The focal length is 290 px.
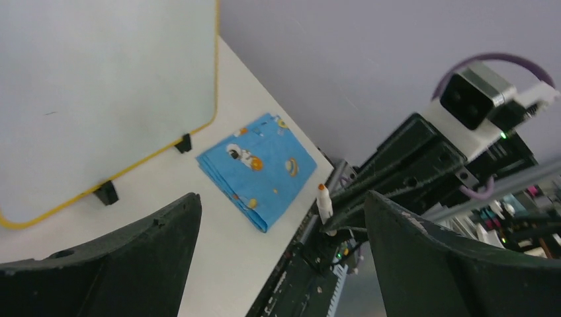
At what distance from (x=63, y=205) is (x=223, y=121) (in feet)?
1.115

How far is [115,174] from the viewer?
362mm

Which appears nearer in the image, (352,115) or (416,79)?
(416,79)

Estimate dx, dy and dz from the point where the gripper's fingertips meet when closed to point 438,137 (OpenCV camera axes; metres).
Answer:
(0.130, -0.037, 0.087)

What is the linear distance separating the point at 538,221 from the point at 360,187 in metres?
1.276

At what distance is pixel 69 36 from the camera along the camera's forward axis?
10.42 inches

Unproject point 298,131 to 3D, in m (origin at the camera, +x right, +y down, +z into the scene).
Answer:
(0.037, -0.078, 0.781)

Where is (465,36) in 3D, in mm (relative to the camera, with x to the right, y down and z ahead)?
(397, -271, 622)

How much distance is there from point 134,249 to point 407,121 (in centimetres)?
23.8

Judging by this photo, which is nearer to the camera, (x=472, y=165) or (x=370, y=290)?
(x=472, y=165)

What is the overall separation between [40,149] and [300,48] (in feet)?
2.121

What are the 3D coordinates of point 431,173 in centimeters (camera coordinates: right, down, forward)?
(11.7, 1.1, 22.7)

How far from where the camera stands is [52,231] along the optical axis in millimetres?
316

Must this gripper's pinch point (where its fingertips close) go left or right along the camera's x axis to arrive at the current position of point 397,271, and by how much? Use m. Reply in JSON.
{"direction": "right", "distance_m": 0.042}

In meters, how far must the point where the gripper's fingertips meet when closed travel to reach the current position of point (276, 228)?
0.411

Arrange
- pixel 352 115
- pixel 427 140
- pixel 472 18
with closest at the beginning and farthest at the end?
pixel 427 140 < pixel 472 18 < pixel 352 115

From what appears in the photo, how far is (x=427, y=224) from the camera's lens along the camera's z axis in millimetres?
96

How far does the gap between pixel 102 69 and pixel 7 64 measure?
0.082 m

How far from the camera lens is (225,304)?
40.3 centimetres

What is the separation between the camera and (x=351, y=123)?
0.815m

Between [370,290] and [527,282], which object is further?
[370,290]

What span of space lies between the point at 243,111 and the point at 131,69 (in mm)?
340

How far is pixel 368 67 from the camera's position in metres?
0.730

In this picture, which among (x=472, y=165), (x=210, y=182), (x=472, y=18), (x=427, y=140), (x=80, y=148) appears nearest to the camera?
(x=427, y=140)

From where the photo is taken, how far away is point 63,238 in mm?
318

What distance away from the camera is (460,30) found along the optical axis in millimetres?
620

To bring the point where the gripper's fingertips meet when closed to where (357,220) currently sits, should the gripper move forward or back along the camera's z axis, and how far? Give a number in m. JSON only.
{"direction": "forward", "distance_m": 0.088}
